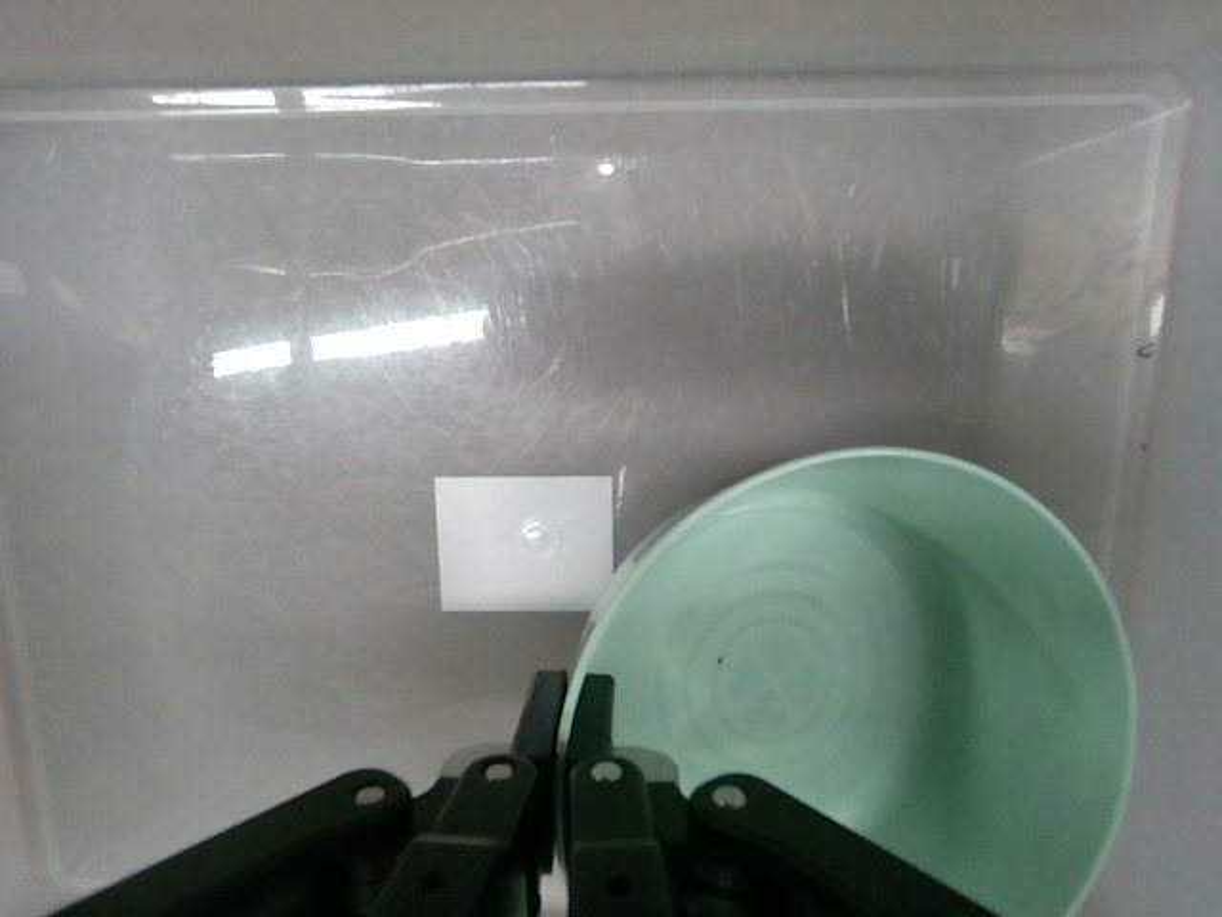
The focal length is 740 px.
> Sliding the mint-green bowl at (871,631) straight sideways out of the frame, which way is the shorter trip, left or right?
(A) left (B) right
B
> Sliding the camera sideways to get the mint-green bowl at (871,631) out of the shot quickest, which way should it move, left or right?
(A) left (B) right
A
